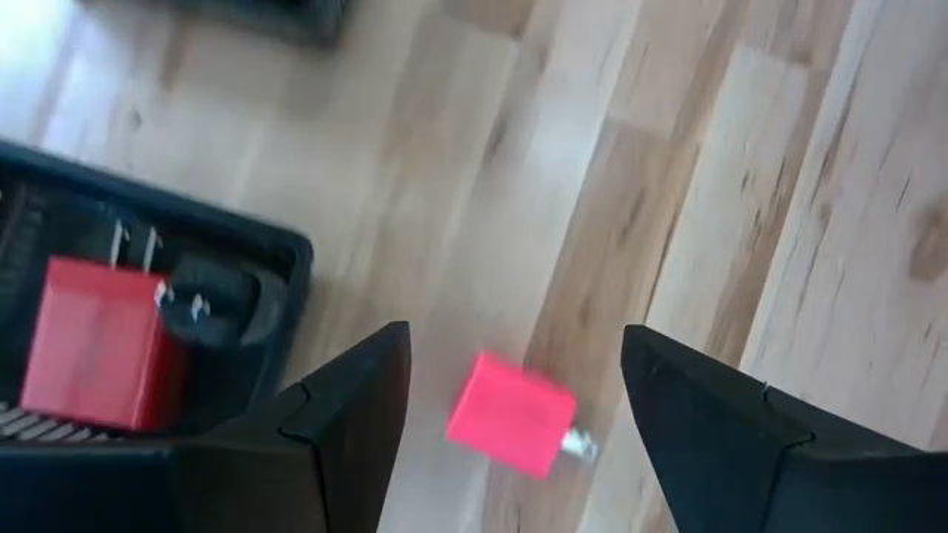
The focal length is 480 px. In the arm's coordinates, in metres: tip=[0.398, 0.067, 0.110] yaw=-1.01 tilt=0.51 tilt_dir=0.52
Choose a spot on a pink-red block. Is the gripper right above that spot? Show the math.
Pink-red block: at (511, 415)
Going straight down, the gripper lands at: (497, 351)
Offset right in the image ≈ 0.003 m
Offset up in the image ≈ -0.022 m
Image right, in the arm's axes = (cos(yaw), sin(yaw)) = (cos(-1.01), sin(-1.01)) = (0.532, -0.847)
Image up, in the arm's axes = (-sin(yaw), cos(yaw)) = (0.847, 0.532)
Move = offset right · image right + offset up · image up = 0.003 · (0.532, -0.847) + (-0.022) · (0.847, 0.532) = (-0.017, -0.014) m
Goal = tip + move = (0.398, 0.067) + (-0.017, -0.014) = (0.381, 0.053) m
Length of the move = √((-0.017)² + (-0.014)²) = 0.022 m
Lined up (within 0.02 m)? 0.022 ≥ 0.02, so no
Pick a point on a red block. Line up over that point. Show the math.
Red block: at (97, 360)
Going straight down, the gripper lands at: (497, 351)
Offset right in the image ≈ -0.146 m
Offset up in the image ≈ -0.003 m
Image right, in the arm's axes = (cos(yaw), sin(yaw)) = (cos(-1.01), sin(-1.01)) = (0.532, -0.847)
Image up, in the arm's axes = (-sin(yaw), cos(yaw)) = (0.847, 0.532)
Move = offset right · image right + offset up · image up = -0.146 · (0.532, -0.847) + (-0.003) · (0.847, 0.532) = (-0.080, 0.122) m
Goal = tip + move = (0.398, 0.067) + (-0.080, 0.122) = (0.318, 0.189) m
Length of the move = √((-0.080)² + 0.122²) = 0.146 m
Lined up before the move (within 0.02 m)? 0.146 ≥ 0.02, so no
